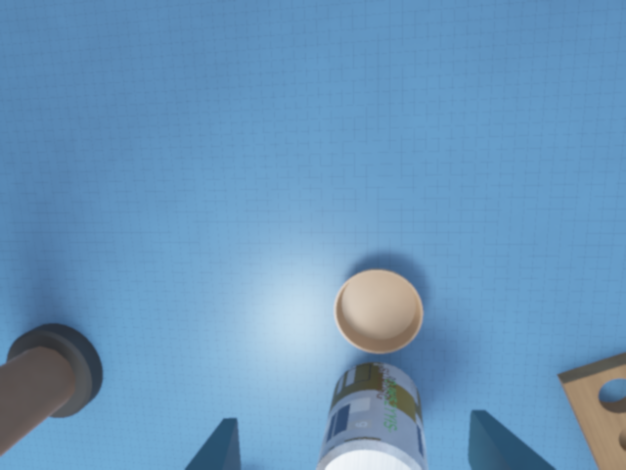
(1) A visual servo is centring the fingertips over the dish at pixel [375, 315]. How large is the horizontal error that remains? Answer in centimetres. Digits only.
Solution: 5.5
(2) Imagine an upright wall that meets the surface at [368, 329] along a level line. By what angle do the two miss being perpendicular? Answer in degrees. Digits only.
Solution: 0
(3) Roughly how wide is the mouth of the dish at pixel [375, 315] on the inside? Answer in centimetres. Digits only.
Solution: 6.5
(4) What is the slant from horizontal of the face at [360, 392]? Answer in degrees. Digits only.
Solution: 90
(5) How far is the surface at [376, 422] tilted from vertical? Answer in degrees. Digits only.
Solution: 0
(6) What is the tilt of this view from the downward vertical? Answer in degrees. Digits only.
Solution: 15
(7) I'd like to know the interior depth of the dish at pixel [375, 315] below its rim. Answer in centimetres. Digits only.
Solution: 1.6
